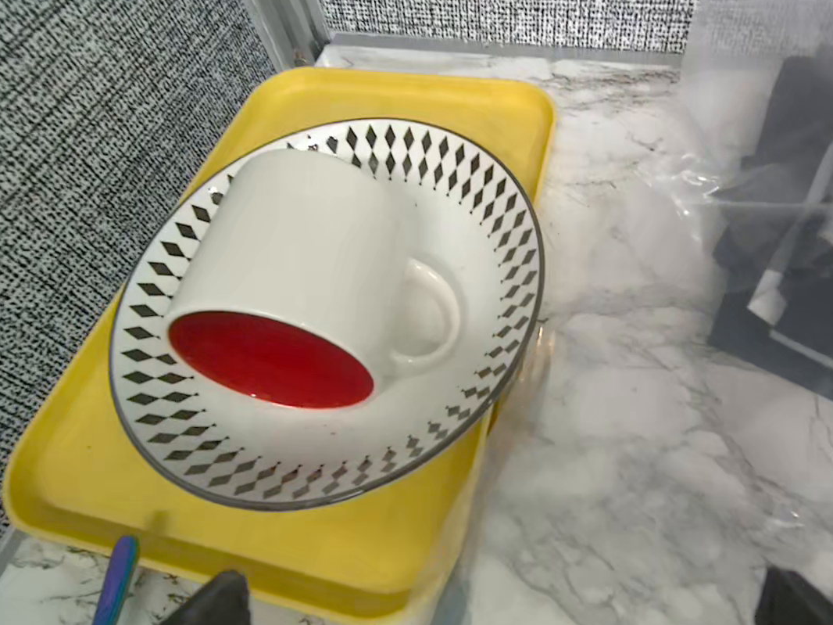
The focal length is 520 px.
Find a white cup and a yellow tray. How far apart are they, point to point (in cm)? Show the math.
White cup: at (305, 278), depth: about 19.1 cm
Yellow tray: at (347, 561), depth: about 21.6 cm
Gap across the image: about 10.9 cm
Depth gap = 21.6 - 19.1 = 2.5 cm
Distance = sqrt(gap across the image^2 + depth gap^2) = sqrt(10.9^2 + 2.5^2) = 11.2 cm
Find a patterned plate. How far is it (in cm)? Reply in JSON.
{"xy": [253, 454], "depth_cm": 22.3}
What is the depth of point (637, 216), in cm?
29.9
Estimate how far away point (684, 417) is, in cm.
23.7
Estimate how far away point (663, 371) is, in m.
0.250
